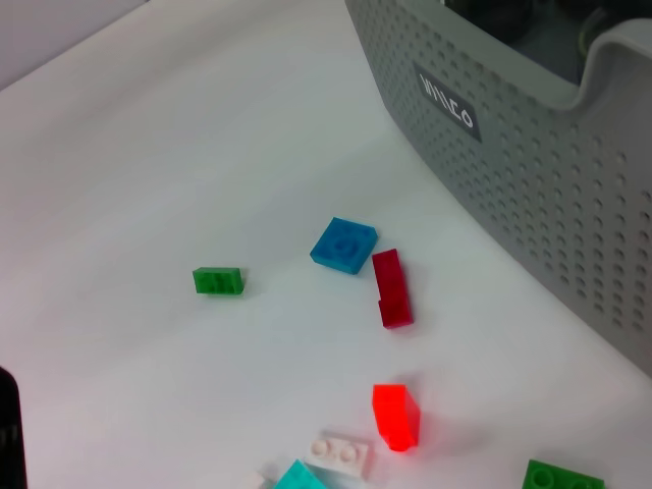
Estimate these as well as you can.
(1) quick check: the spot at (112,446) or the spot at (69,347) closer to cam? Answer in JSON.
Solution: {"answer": "spot at (112,446)"}
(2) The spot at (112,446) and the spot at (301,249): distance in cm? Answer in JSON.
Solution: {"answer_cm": 16.6}
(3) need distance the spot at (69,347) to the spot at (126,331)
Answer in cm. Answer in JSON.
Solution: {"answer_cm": 4.5}
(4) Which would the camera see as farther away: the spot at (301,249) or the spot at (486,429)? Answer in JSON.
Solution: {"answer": "spot at (301,249)"}
